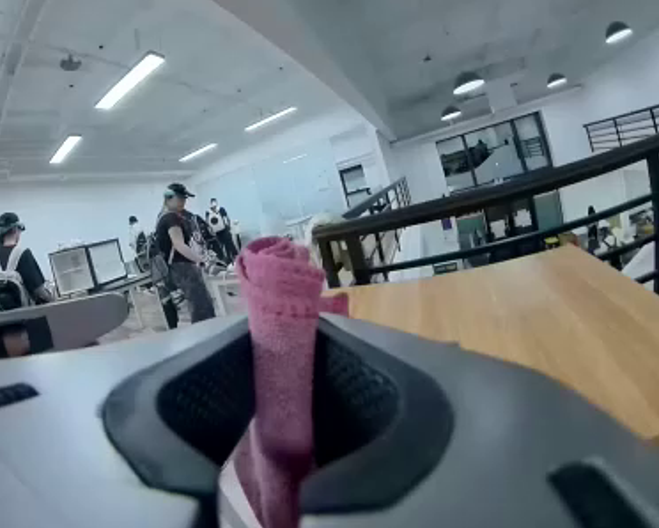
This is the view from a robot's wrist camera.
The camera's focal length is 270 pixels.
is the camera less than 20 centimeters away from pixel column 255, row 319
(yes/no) yes
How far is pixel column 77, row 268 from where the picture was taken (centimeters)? 198.5
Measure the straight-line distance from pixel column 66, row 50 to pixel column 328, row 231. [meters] 3.796
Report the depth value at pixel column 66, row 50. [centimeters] 150.8
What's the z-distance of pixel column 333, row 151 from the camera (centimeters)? 542.2
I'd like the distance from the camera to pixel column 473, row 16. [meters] 2.877
